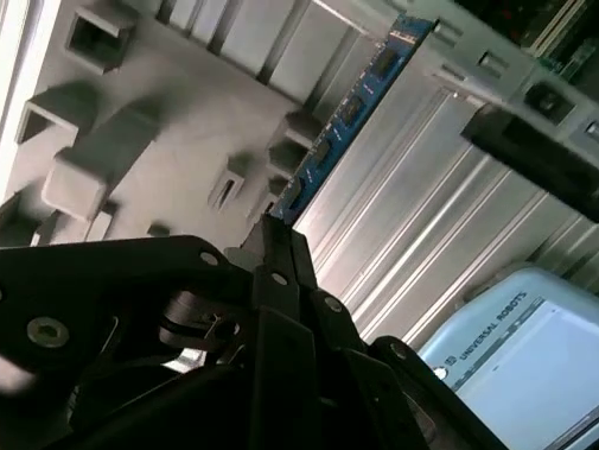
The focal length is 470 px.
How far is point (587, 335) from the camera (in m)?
0.416
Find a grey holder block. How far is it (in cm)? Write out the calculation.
Position in the image: (101, 29)
Opposite edges: (72, 25), (128, 45)
Size in pixels = √((128 - 72)² + (45 - 25)²) = 59 px
True size ≈ 3.8 cm
Distance from the camera = focal length · true size / size in pixels = 470 · 3.8 / 59 = 30.3 cm
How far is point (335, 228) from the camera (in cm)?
39.7
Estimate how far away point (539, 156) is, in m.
0.213
